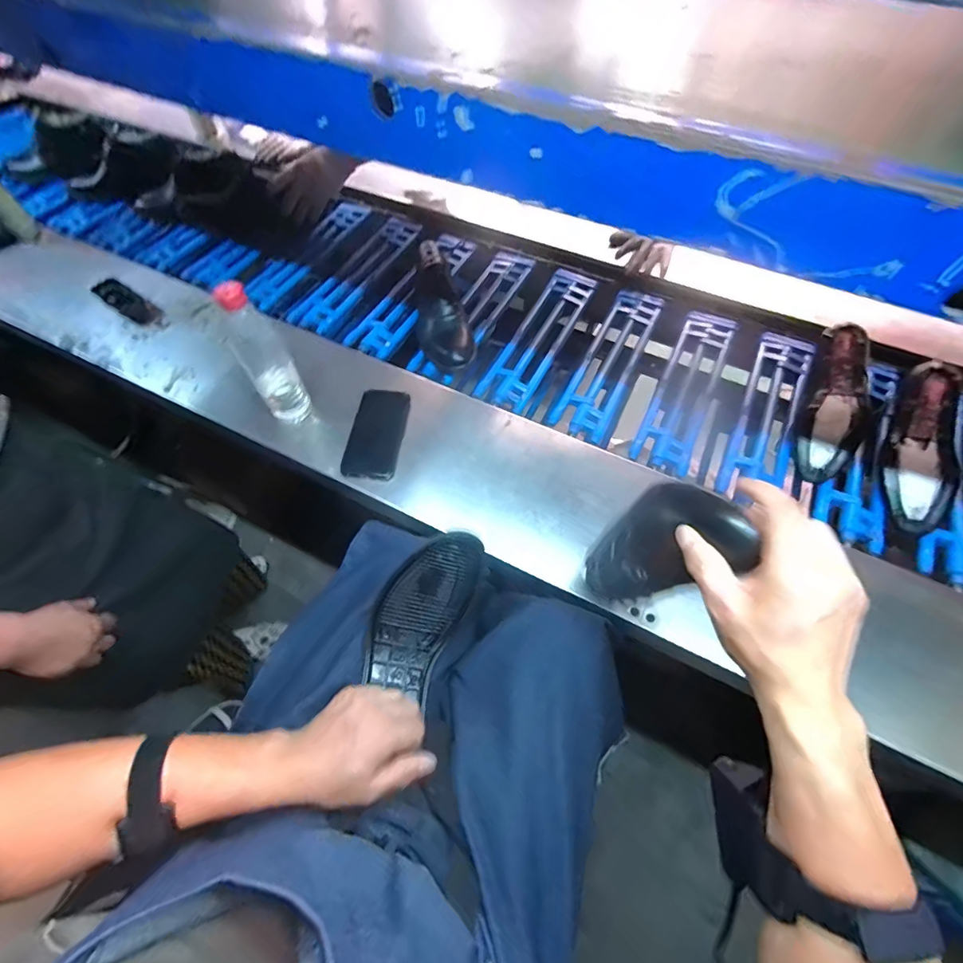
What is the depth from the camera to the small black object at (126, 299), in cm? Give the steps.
Opposite edges: (98, 282), (159, 323)
Physical span across the line of sight ~ 13.9 cm
Span in pixels = sqrt((159 - 98)**2 + (323 - 282)**2) = 73 px
Focal length ~ 450 px
Distance = focal length * physical span / span in pixels = 450 * 13.9 / 73 = 85.7 cm
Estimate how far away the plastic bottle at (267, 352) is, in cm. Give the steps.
Opposite edges: (217, 285), (304, 421)
Physical span across the line of sight ~ 22.8 cm
Span in pixels = sqrt((304 - 217)**2 + (421 - 285)**2) = 161 px
Distance = focal length * physical span / span in pixels = 450 * 22.8 / 161 = 63.7 cm
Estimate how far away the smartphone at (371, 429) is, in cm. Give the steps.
Opposite edges: (387, 390), (364, 479)
Physical span across the line of sight ~ 14.2 cm
Span in pixels = sqrt((387 - 364)**2 + (479 - 390)**2) = 92 px
Distance = focal length * physical span / span in pixels = 450 * 14.2 / 92 = 69.5 cm
